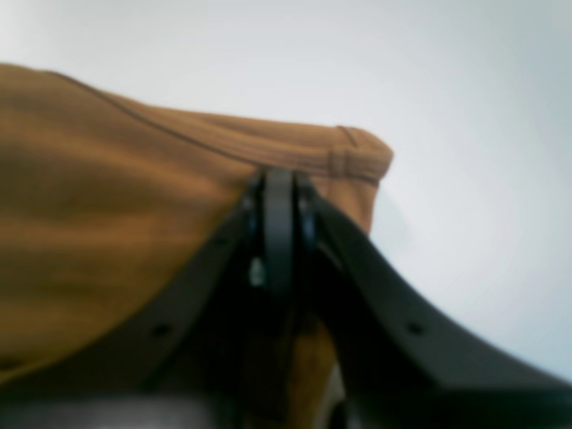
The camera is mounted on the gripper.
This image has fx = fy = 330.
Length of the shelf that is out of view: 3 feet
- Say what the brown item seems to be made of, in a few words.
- Soft woven fabric
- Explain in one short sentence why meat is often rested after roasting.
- Resting helps the meat hold on to its juices when it is cut.
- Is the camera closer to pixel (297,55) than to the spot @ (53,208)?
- No
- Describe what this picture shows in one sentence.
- A blurry close-up shows a brown cloth with a hemmed edge on a pale surface, with a dark shape or shadow across its middle.
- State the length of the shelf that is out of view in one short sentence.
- The shelf is 3 feet long.
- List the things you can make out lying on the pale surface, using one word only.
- Cloth
